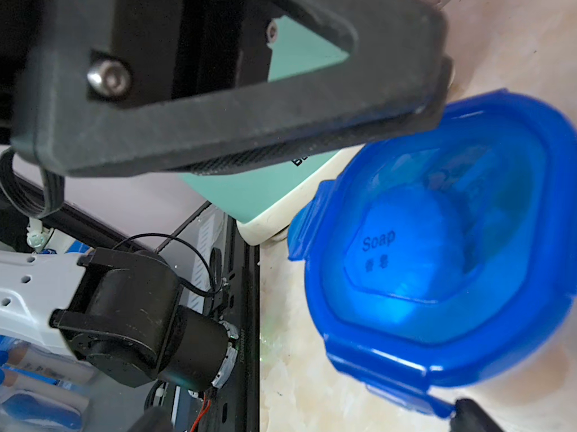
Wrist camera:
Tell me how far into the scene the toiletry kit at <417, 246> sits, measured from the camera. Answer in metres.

0.103 m.

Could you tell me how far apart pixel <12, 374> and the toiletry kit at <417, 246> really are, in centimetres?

61.1 cm.

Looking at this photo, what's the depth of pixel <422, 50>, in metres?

0.064 m.

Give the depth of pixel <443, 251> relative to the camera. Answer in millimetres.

98 mm.

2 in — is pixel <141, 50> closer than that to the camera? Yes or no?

No.

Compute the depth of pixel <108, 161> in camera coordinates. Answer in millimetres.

81 mm.

